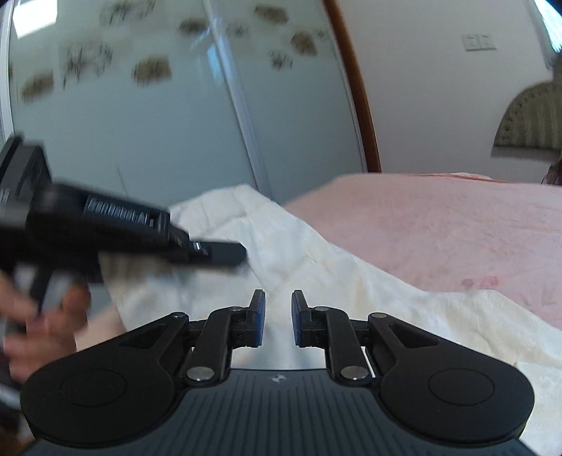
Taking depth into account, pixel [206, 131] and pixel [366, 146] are 1.033 meters apart.
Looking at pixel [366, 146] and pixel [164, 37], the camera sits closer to pixel [164, 37].
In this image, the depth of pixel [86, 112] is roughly 0.559 meters.
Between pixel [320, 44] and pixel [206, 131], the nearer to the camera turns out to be pixel [206, 131].
